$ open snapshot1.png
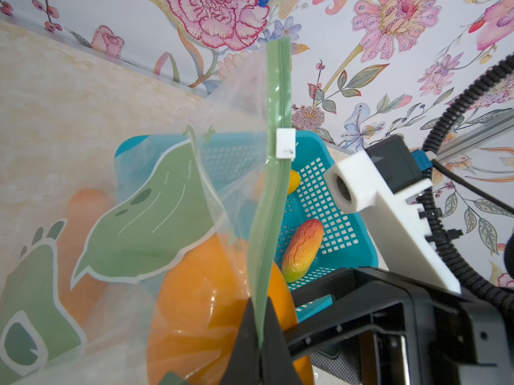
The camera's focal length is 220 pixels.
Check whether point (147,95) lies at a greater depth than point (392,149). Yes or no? Yes
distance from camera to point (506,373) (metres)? The distance from the camera to point (506,373) is 0.085 meters.
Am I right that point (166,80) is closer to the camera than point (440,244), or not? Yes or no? No
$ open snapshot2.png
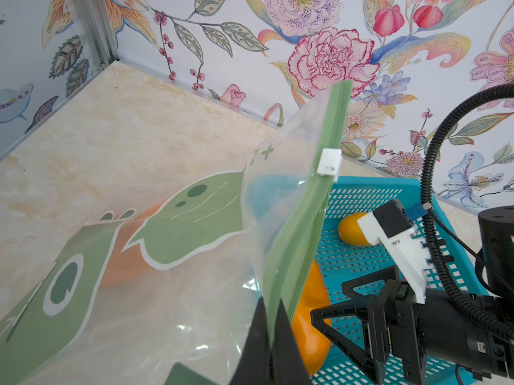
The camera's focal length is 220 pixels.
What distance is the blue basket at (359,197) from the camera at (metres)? The estimated depth of the blue basket at (359,197) from the camera is 0.366 meters.
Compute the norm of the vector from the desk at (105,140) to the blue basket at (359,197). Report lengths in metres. The segment joining the desk at (105,140) and the blue basket at (359,197) has a length of 0.437 meters.
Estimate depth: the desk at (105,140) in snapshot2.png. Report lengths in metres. By my estimate, the desk at (105,140) in snapshot2.png is 0.373 meters from the camera.
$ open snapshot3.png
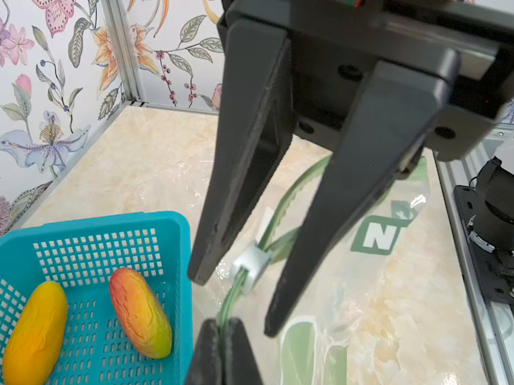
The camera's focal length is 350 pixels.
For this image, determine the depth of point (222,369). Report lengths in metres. The depth of point (222,369) is 0.080 meters.
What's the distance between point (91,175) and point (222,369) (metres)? The vector from point (91,175) to point (222,369) has a length of 0.677 meters.
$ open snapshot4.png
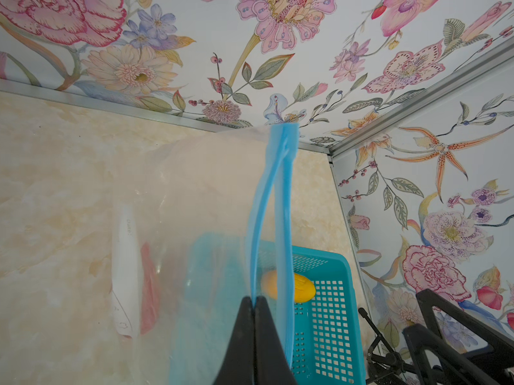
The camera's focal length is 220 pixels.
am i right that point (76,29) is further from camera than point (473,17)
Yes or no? No
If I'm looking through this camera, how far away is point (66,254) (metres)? By my estimate, point (66,254) is 0.304 meters from the camera.
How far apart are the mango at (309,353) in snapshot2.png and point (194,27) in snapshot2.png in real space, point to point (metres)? The distance of the mango at (309,353) in snapshot2.png from point (194,27) in snapshot2.png is about 0.515 meters.
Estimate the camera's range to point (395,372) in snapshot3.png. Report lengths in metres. By my estimate, point (395,372) in snapshot3.png is 0.456 meters from the camera.
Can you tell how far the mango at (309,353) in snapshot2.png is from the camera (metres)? The mango at (309,353) in snapshot2.png appears at a camera distance of 0.254 meters.
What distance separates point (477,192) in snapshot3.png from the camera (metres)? The camera depth at point (477,192) in snapshot3.png is 0.508 meters.
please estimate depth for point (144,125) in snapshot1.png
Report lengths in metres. The image puts point (144,125) in snapshot1.png at a depth of 0.373 meters.
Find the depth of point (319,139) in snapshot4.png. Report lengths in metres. The image puts point (319,139) in snapshot4.png at a depth of 0.728 meters.
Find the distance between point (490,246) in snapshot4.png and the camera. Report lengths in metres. The z-distance from the camera to point (490,246) in snapshot4.png is 0.488 meters.
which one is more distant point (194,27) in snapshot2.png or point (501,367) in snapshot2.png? Of point (194,27) in snapshot2.png and point (501,367) in snapshot2.png, the one farther from the camera is point (194,27) in snapshot2.png.
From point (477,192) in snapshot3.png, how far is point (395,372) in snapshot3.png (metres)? Measured in 3D, the distance from point (477,192) in snapshot3.png to point (395,372) in snapshot3.png is 0.247 meters.
